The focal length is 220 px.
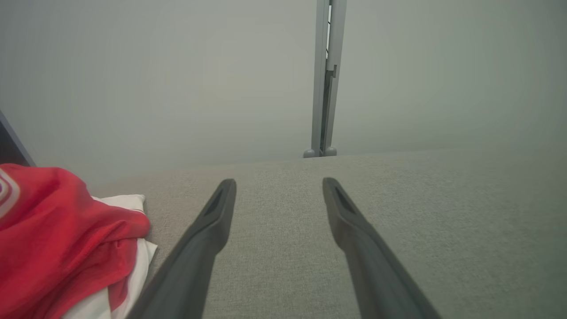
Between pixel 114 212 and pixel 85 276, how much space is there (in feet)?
0.213

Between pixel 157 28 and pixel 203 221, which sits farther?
pixel 157 28

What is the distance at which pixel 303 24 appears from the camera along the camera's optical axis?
1.797 ft

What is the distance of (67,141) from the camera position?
661 mm

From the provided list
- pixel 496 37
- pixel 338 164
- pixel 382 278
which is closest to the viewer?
pixel 382 278

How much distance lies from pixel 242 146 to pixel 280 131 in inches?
5.38

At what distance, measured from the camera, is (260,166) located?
43.3cm

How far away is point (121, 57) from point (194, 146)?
0.986 feet

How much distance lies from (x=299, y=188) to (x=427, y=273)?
0.649ft

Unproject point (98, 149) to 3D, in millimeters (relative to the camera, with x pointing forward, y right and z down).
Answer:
(686, -601, -67)

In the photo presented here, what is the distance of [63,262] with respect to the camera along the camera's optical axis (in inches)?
6.52

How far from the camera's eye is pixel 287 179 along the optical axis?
382mm

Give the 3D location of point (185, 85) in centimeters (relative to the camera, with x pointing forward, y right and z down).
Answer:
(60.5, -27.6, -23.9)

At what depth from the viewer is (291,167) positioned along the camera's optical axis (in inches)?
16.59

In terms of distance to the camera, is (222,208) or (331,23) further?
(331,23)

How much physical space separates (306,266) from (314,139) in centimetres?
54.5

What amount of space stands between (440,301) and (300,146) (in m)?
0.583

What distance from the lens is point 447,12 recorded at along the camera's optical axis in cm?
54.8

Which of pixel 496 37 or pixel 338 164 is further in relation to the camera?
pixel 496 37

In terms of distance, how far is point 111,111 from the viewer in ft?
2.055

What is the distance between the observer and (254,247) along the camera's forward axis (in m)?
0.257

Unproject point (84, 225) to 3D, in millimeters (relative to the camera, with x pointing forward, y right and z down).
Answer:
(189, -180, 50)

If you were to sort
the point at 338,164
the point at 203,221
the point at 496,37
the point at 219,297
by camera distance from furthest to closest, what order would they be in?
the point at 496,37, the point at 338,164, the point at 219,297, the point at 203,221
